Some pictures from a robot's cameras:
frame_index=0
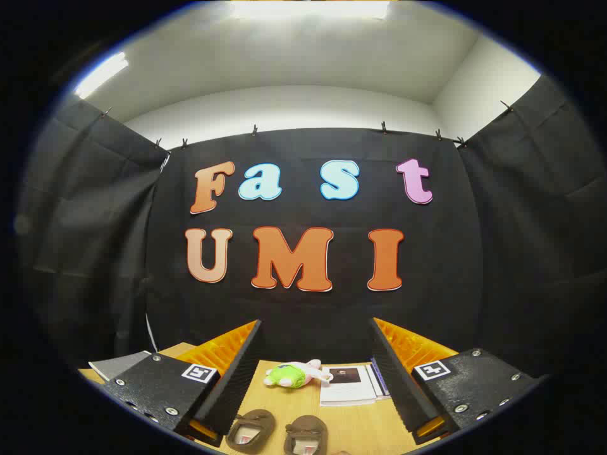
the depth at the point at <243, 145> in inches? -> 47.8 inches
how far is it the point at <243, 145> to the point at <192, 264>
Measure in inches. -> 35.0 inches
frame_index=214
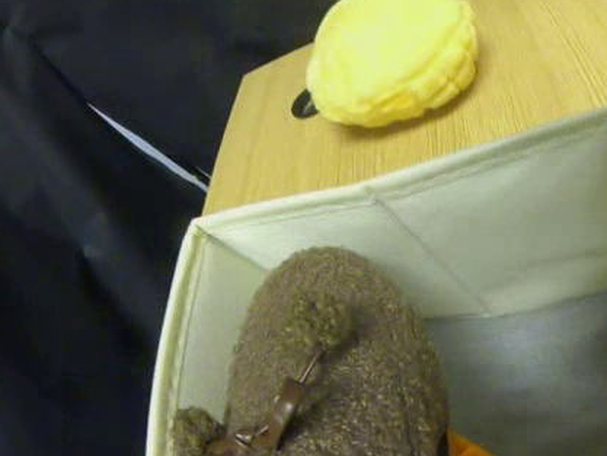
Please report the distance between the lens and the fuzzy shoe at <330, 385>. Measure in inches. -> 5.0 inches
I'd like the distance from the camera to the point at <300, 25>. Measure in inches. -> 26.8 inches
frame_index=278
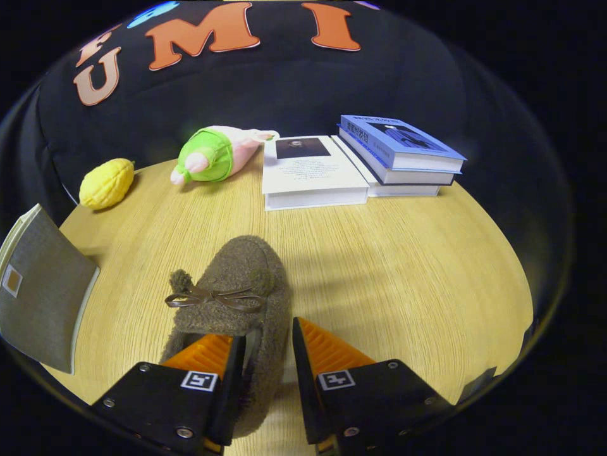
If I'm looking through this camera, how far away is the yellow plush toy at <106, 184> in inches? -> 12.3 inches
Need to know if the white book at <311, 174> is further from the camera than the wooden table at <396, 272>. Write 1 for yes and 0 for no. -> 1
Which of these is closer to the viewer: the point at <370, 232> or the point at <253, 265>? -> the point at <253, 265>
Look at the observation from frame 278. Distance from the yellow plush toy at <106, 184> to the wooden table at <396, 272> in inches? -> 23.9 inches
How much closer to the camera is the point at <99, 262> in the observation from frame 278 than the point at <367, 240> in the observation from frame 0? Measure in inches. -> 25.6 inches
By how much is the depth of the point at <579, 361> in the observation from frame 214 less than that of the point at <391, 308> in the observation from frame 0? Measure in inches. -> 21.8 inches
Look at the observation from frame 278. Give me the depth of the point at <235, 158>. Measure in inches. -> 14.2 inches
